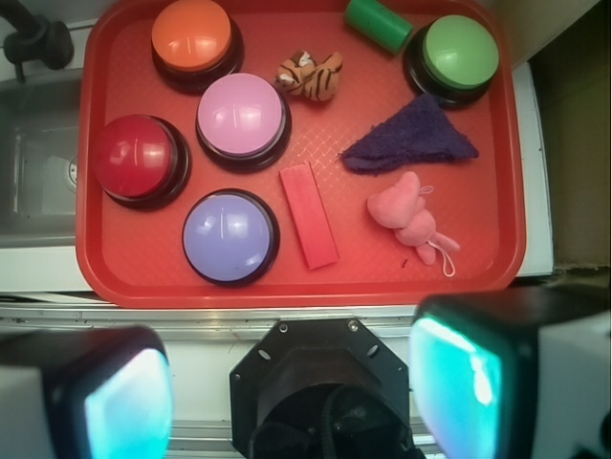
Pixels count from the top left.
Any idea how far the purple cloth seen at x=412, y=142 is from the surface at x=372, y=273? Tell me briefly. Around 12.1 centimetres, point to point.
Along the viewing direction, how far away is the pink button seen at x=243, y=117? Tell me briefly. Close to 25.8 centimetres.
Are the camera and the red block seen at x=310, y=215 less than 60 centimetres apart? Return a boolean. true
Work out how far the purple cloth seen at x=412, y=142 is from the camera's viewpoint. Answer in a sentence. It's 27.3 centimetres away.
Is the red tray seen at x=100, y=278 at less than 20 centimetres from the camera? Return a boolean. false
